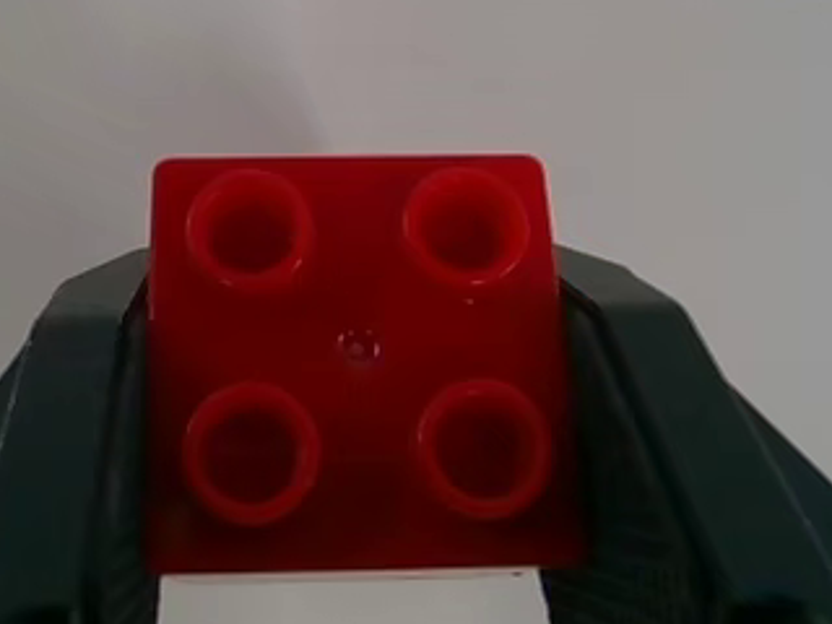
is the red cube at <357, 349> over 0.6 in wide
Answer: Yes
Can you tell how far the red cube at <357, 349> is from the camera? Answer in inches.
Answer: It's roughly 3 in from the lens.
